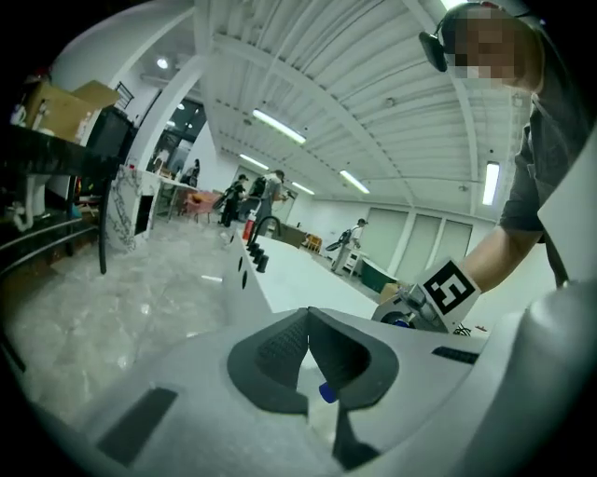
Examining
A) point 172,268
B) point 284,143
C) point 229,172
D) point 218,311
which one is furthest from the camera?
point 229,172

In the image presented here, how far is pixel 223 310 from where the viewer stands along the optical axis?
969 mm

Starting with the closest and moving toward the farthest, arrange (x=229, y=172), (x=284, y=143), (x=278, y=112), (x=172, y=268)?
(x=172, y=268) < (x=278, y=112) < (x=284, y=143) < (x=229, y=172)

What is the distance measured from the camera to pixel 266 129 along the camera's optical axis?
3069 mm

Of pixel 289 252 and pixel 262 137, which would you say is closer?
pixel 289 252

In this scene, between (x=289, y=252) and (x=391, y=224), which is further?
(x=391, y=224)

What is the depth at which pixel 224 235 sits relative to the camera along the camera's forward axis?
298.4cm

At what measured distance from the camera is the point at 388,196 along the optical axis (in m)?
4.076

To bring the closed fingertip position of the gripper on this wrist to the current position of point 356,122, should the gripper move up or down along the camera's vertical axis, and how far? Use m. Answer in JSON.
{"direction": "up", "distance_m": 2.016}

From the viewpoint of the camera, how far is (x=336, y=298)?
69.8 cm

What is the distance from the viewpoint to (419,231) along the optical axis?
335.7cm

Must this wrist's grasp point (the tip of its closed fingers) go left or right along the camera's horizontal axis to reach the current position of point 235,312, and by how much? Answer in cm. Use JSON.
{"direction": "left", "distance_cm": 40.6}

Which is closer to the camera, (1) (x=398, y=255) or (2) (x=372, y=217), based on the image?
(1) (x=398, y=255)

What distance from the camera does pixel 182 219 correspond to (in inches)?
104.63

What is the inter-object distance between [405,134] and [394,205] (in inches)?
113.05

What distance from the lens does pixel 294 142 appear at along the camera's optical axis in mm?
3287

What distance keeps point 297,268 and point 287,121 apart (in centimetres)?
318.2

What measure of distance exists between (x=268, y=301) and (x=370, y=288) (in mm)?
3880

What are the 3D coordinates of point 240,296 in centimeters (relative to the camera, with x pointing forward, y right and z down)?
(73.3, -35.3, 33.2)

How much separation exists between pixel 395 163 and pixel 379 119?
1.174 metres

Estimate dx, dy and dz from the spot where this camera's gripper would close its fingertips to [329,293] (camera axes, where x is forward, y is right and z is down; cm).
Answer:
(63.3, 14.4, 24.8)

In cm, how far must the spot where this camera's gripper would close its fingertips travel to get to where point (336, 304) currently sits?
60.0

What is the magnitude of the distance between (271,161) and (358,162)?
338.0cm

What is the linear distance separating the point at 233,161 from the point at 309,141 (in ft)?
12.611

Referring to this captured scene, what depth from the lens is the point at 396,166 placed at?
8.327ft

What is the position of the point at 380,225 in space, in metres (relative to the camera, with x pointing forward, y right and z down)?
(4.420, 2.644, -0.438)

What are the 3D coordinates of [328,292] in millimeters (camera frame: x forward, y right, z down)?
(752, 149, 299)
